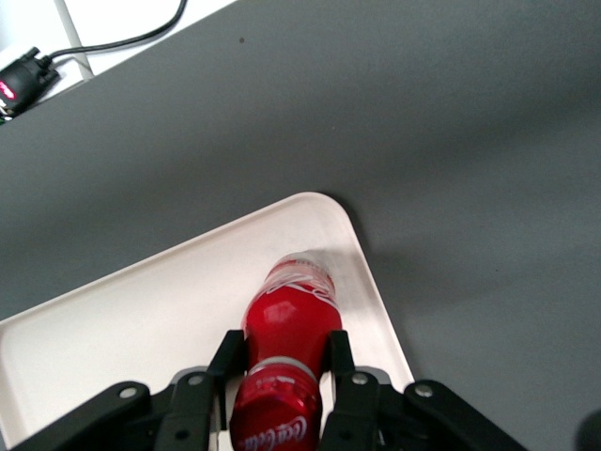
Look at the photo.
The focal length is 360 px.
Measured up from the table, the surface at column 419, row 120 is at zero millimetres.
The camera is two hundred ninety-two millimetres above the table.
